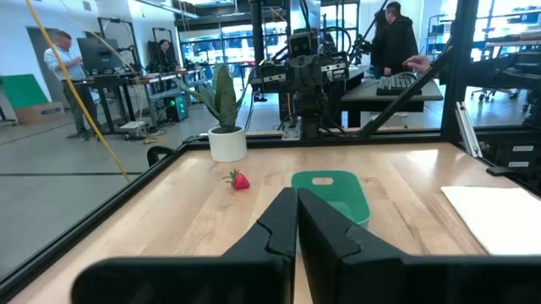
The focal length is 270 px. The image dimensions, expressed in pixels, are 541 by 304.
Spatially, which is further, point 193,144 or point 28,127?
point 28,127

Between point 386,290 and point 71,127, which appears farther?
point 71,127

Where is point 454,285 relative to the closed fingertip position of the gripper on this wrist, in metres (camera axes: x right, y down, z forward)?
(0.014, -0.002, -0.073)

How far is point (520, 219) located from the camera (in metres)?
0.378

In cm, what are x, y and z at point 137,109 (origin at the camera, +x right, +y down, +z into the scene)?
(-223.5, -75.0, 449.6)

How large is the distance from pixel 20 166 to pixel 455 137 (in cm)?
450.2

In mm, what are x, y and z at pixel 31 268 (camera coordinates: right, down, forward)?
(-309, 146, 347)

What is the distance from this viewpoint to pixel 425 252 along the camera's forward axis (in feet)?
1.124

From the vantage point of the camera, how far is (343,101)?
1093 millimetres

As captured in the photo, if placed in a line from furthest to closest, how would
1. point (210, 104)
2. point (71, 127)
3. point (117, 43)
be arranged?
point (71, 127)
point (117, 43)
point (210, 104)

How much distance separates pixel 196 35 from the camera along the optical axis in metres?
4.691

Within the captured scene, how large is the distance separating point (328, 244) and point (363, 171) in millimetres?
551

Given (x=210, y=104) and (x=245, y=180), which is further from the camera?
(x=210, y=104)

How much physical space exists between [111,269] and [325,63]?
1.926 feet

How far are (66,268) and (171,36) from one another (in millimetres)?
5134

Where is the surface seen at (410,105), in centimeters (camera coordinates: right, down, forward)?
(50.6, -18.3, 100.1)

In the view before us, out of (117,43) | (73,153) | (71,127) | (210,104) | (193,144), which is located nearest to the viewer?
(210,104)

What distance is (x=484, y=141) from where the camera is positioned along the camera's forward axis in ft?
2.335

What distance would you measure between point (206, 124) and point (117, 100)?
140.7 centimetres

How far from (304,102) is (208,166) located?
0.976 feet

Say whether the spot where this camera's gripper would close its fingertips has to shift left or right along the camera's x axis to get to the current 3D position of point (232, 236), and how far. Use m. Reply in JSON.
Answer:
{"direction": "left", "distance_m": 0.069}

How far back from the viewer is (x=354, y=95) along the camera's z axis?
44.07 inches

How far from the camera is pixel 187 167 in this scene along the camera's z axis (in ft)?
2.213

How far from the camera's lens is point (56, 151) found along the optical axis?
12.769 feet

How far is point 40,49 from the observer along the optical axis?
4.956 metres

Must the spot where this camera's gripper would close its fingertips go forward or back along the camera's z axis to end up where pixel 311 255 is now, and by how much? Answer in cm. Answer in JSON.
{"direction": "back", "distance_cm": 2.9}

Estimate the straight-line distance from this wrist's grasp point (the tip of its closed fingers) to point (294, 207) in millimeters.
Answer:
24
